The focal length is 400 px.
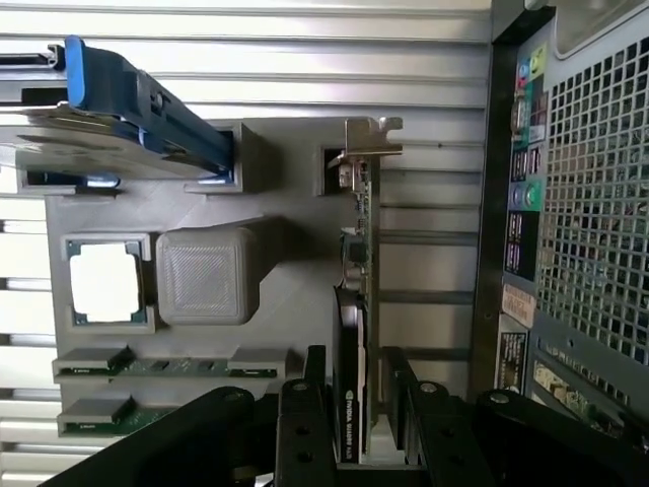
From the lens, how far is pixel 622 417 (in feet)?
0.466

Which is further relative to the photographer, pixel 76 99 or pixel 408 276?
pixel 408 276

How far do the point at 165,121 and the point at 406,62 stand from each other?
173 millimetres

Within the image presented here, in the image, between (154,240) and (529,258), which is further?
(154,240)

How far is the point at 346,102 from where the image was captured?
252 mm

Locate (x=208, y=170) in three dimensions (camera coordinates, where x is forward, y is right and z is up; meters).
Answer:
(0.202, -0.059, 0.039)

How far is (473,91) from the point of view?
24.9cm

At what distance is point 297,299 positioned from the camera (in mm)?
261

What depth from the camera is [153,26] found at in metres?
0.249

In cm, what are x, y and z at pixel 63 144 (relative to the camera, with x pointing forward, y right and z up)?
(13.1, -8.6, 3.4)

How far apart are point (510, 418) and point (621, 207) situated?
3.89 inches

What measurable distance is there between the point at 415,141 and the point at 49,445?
33.3 centimetres

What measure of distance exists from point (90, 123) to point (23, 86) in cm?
1.6

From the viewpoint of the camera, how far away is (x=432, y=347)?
0.880 feet

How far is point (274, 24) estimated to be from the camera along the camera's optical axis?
247 mm

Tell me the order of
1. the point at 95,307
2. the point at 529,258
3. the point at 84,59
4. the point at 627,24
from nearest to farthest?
1. the point at 84,59
2. the point at 627,24
3. the point at 529,258
4. the point at 95,307

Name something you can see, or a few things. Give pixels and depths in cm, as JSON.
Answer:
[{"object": "open computer case", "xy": [588, 203], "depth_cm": 16.4}, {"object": "gray holder", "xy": [275, 172], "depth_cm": 25.3}, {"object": "gpu", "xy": [357, 305], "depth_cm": 18.4}]

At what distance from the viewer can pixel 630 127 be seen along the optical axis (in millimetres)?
139
